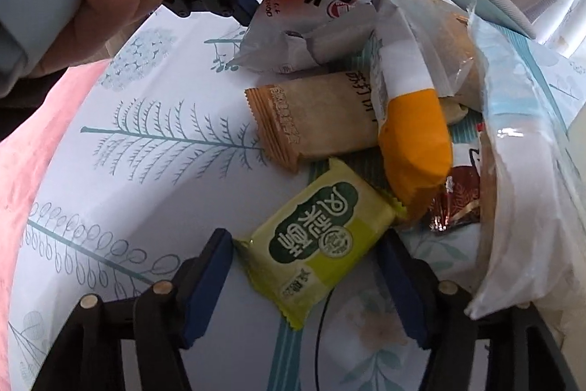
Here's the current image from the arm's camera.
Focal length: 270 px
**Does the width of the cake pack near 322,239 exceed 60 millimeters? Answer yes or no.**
no

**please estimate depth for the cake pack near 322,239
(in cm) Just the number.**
10.9

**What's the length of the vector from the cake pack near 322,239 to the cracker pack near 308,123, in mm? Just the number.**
62

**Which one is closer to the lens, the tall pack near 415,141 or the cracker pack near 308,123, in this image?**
tall pack

